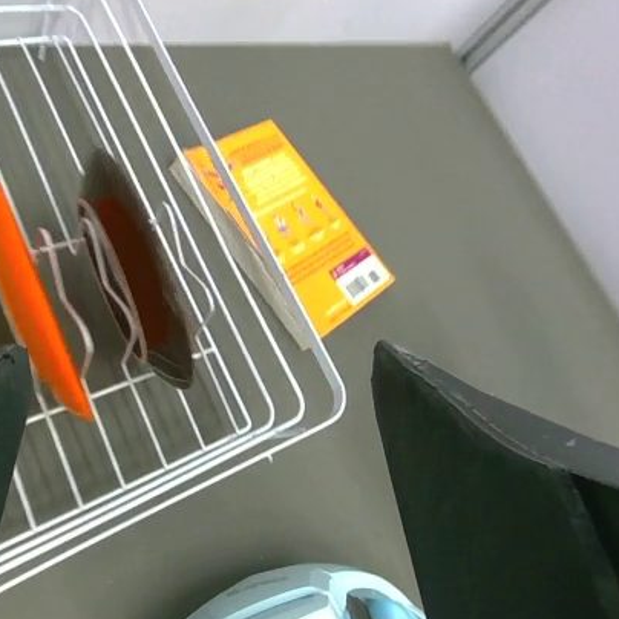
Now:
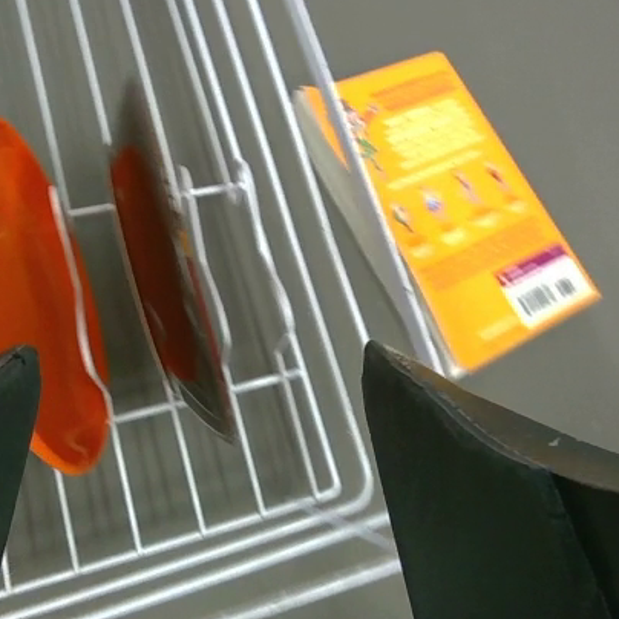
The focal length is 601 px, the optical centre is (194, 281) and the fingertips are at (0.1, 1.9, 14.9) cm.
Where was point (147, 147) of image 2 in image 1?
[124, 192]
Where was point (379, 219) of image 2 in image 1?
[261, 237]
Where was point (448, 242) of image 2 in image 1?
[295, 252]
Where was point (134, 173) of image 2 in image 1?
[114, 210]
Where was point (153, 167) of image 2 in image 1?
[133, 204]
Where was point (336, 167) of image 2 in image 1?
[219, 204]
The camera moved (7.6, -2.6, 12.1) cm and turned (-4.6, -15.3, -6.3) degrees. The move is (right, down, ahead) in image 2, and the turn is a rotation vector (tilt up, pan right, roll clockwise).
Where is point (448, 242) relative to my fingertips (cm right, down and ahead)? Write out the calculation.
Same point in image 1: (295, 252)
Lens distortion: small
Without the rotation = (295, 252) rotated by (4.6, 15.3, 6.3) degrees = (479, 220)
Shift in x = 479 - 448 = 31 px
Pixels from centre = 479 - 194 = 285 px
Depth = (focal length · move right - pixels from centre · move ahead) / shift = (601 · 7.6 - 285 · 12.1) / 31 = (4567.6 - 3448.5) / 31 = 1119.1 / 31 = 36.1 cm
Right of the camera = (x - centre x) · depth / focal length = (448 - 194) · 36.1 / 601 = 15.3 cm
Down from the camera = (y - centre y) · depth / focal length = (242 - 281) · 36.1 / 601 = -2.3 cm
From the fingertips = (right, down, depth) - fingertips = (15.3, -2.3, 36.1) - (0.1, 1.9, 14.9) = (15.2, -4.2, 21.2) cm
If I closed now, would that point be between the fingertips? no
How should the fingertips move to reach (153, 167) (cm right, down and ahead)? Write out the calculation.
Same point in image 1: (133, 204)
Lens distortion: small
Without the rotation = (133, 204) rotated by (4.6, 15.3, 6.3) degrees = (307, 156)
Shift in x = 307 - 153 = 154 px
Pixels from centre = 307 - 194 = 113 px
Depth = (focal length · move right - pixels from centre · move ahead) / shift = (601 · 7.6 - 113 · 12.1) / 154 = (4567.6 - 1367.3) / 154 = 3200.3 / 154 = 20.8 cm
Right of the camera = (x - centre x) · depth / focal length = (153 - 194) · 20.8 / 601 = -1.4 cm
Down from the camera = (y - centre y) · depth / focal length = (167 - 281) · 20.8 / 601 = -3.9 cm
From the fingertips = (right, down, depth) - fingertips = (-1.4, -3.9, 20.8) - (0.1, 1.9, 14.9) = (-1.5, -5.8, 5.9) cm
If I closed now, would that point be between the fingertips? no
